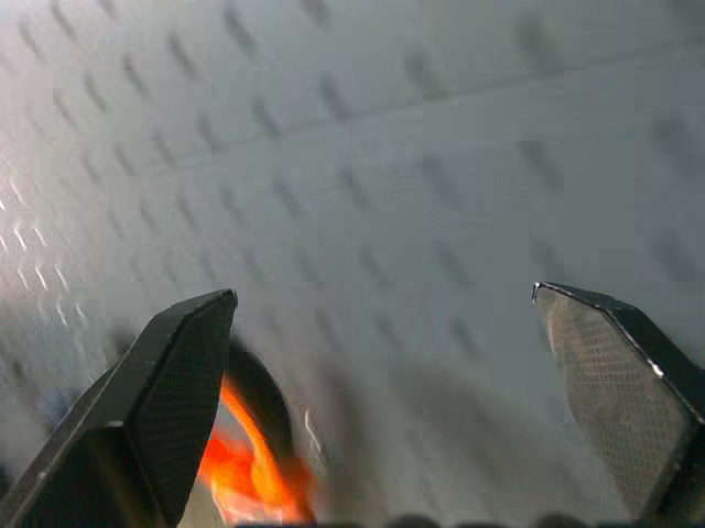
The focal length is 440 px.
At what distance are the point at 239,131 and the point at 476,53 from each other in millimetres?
72

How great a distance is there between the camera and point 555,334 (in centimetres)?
9.4

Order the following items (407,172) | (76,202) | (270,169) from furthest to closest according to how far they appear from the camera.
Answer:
(76,202) → (270,169) → (407,172)

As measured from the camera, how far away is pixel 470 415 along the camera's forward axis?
0.131 meters

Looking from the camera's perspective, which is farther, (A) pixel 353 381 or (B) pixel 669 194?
(A) pixel 353 381

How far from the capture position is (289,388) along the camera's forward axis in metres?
0.163

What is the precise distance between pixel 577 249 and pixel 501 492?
8.5 cm

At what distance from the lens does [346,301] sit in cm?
13.5

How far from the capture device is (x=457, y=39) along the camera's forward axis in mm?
93

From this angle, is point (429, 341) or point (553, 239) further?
point (429, 341)

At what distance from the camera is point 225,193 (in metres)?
0.142

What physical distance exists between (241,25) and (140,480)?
112mm

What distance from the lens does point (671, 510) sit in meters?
0.065

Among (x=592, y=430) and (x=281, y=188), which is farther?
(x=281, y=188)

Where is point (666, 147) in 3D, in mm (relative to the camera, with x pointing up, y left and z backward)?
(23, -63, -85)

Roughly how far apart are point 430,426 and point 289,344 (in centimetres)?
5.5

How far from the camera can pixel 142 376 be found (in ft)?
0.215

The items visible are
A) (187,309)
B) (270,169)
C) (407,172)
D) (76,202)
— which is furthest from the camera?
(76,202)

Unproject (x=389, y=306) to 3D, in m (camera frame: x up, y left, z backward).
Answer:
(-0.012, -0.012, -0.129)

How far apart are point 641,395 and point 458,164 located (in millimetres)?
61

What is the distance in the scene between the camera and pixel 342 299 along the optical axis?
136 millimetres

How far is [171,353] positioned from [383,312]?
2.82 inches

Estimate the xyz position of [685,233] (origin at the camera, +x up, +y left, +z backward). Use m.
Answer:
(0.007, -0.071, -0.091)
